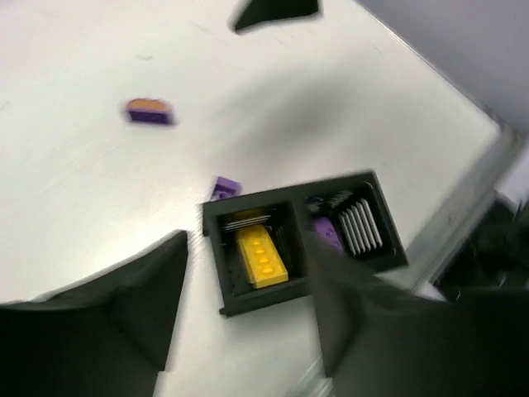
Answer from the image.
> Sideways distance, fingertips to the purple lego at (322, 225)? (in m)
right: 0.081 meters
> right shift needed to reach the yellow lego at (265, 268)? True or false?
true
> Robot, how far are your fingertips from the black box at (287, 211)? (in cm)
18.8 centimeters
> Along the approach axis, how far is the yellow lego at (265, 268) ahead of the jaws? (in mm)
72 millimeters
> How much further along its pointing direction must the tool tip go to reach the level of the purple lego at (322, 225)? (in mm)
143 millimeters
